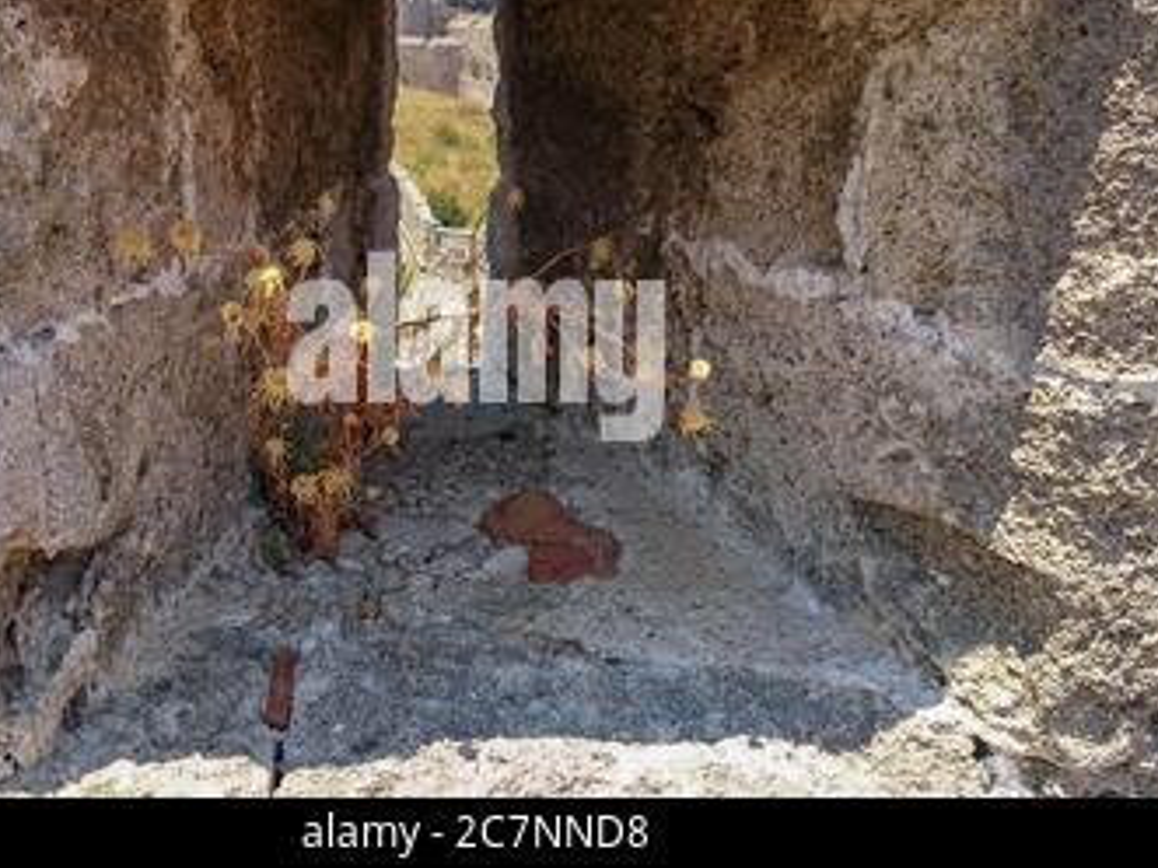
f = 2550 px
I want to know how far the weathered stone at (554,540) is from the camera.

Roughly 2717 millimetres.

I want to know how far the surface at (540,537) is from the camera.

Roughly 2720 millimetres.

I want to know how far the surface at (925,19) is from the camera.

Roughly 2550 millimetres.

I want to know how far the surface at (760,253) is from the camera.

Roughly 2661 millimetres.

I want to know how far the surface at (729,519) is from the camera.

Roughly 2705 millimetres.

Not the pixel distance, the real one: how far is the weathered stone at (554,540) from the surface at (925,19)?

Estimated: 665 millimetres.

